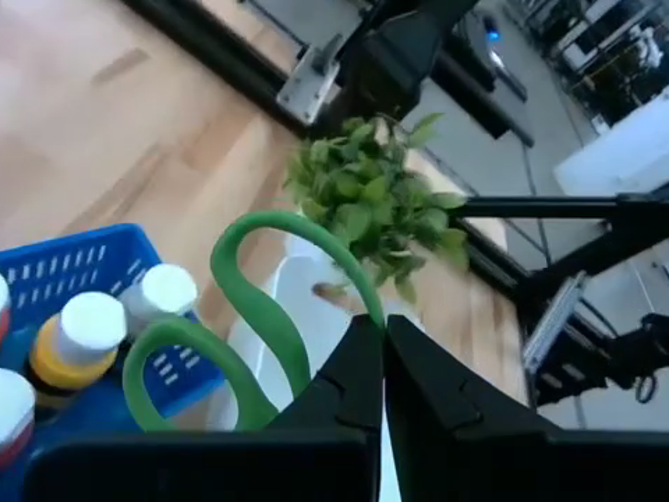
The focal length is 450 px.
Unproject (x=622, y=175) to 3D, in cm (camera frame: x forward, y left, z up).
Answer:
(382.6, -247.7, 65.2)

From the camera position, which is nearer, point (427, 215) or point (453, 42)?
point (427, 215)

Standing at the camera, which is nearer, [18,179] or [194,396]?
[194,396]

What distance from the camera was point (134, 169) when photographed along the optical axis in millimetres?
374

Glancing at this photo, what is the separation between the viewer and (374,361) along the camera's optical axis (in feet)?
0.259

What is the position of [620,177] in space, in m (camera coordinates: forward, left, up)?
(3.831, -2.467, 0.629)

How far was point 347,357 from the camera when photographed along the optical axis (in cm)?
8.1

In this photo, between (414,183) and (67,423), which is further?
(414,183)

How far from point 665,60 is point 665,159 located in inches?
61.44

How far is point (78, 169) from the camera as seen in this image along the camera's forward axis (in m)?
0.342

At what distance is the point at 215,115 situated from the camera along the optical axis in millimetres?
474

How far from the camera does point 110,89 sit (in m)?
0.404

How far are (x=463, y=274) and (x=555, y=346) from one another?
0.224 metres

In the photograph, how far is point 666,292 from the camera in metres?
4.795

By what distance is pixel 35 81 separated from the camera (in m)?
0.359

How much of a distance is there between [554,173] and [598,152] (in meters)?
0.491

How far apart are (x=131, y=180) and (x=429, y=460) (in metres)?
0.359

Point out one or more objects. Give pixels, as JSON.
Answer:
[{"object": "green scissors", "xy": [255, 324]}]
